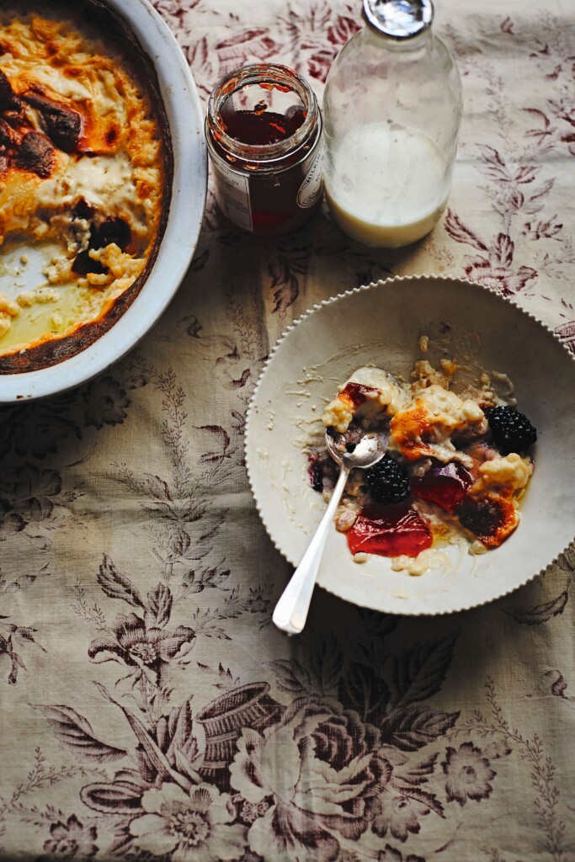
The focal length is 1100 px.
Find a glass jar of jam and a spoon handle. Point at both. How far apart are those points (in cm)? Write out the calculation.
Glass jar of jam: at (264, 149), depth ≈ 68.1 cm
Spoon handle: at (307, 570), depth ≈ 65.1 cm
Difference across the image ≈ 25.8 cm
Depth difference = 68.1 - 65.1 = 3.0 cm
Distance = √(difference across the image² + depth difference²) = √(25.8² + 3.0²) = 26.0 cm
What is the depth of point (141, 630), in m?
0.70
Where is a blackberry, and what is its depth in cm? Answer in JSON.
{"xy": [388, 481], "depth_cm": 66.9}
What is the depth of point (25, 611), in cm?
71.1
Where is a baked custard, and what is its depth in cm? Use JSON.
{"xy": [428, 464], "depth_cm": 67.6}
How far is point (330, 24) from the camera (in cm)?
79.4
